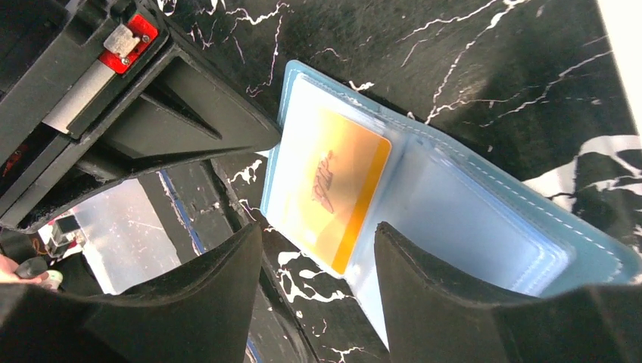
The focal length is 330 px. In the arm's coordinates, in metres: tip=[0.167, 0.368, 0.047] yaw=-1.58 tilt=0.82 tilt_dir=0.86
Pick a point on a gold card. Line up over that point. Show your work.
Gold card: pixel (341, 150)
Spot straight below the gripper: (346, 209)
Error right in the image ~ -0.003 m
Error up in the image ~ 0.030 m
Image right, in the arm's axes = (cos(yaw), sin(yaw)) = (cos(-1.58), sin(-1.58)) = (-0.009, -1.000)
Image up, in the arm's axes = (-sin(yaw), cos(yaw)) = (1.000, -0.009)
Move = error right * image right + error up * image up = -0.003 * (-0.009, -1.000) + 0.030 * (1.000, -0.009) = (0.030, 0.003) m
New position = tip + move = (0.167, 0.368) + (0.030, 0.003) = (0.197, 0.371) m
Distance to move = sqrt(0.030**2 + 0.003**2) = 0.030 m
Already lined up (within 0.02 m)? 0.030 >= 0.02, so no
